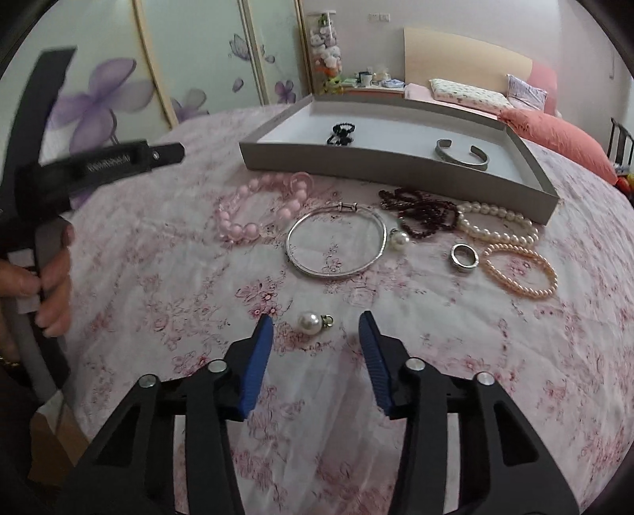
Is the distance from the camera to the spot at pixel (483, 276) greater than the distance to the spot at pixel (247, 370)?
a) No
b) Yes
b
Judging from the image, how far is the spot at pixel (483, 276) from the spot at pixel (318, 52)?
a) 1.299 m
b) 2.218 m
b
Which has the larger distance to the camera, the spot at pixel (184, 268) or the spot at pixel (203, 340)?
a) the spot at pixel (203, 340)
b) the spot at pixel (184, 268)
b
